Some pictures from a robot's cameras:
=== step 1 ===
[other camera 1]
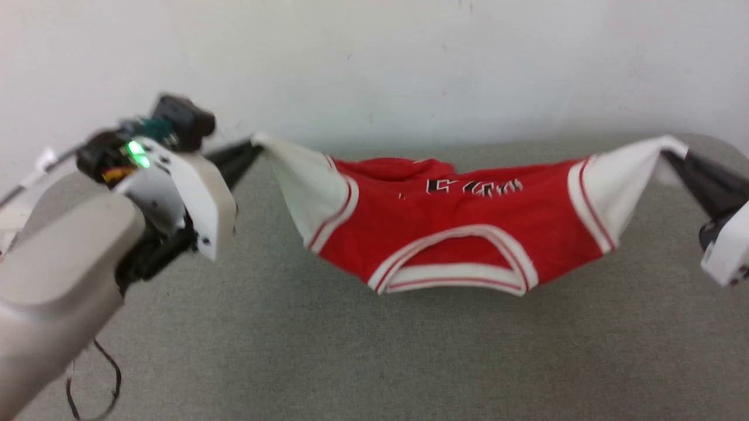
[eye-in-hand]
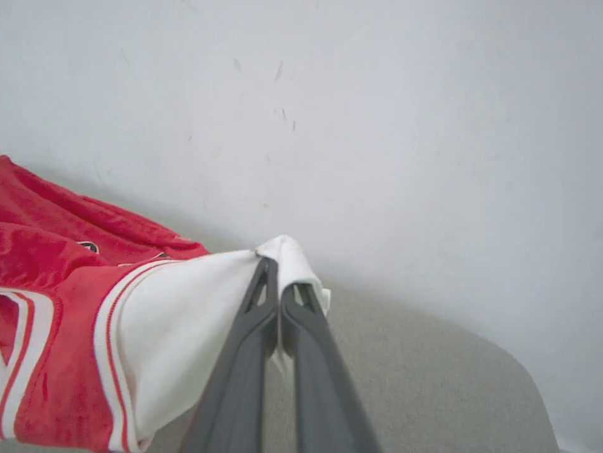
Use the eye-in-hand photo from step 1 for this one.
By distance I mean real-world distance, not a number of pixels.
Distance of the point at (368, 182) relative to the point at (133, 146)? approx. 43.7 cm
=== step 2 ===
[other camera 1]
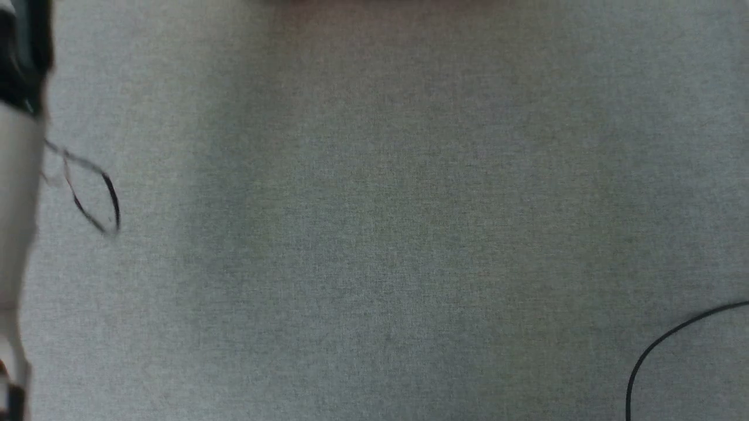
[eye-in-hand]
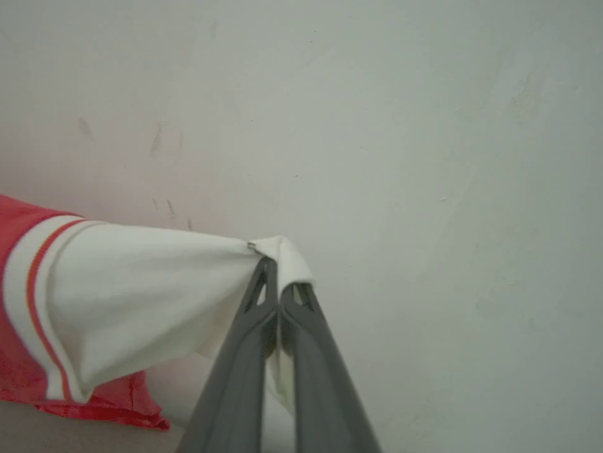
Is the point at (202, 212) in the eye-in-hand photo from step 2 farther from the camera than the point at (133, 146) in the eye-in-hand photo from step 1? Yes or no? no
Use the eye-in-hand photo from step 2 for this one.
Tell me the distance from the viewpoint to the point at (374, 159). approx. 24.7 cm
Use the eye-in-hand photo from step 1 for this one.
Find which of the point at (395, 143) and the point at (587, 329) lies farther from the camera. the point at (587, 329)
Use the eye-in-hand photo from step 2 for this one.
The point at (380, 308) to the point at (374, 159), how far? approx. 14.4 cm
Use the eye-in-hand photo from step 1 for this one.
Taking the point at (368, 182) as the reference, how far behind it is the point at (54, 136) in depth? approx. 10.7 cm
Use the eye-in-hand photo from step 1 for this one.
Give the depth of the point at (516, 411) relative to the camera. approx. 39.8 cm
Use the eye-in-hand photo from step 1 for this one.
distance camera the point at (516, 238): approx. 48.2 cm
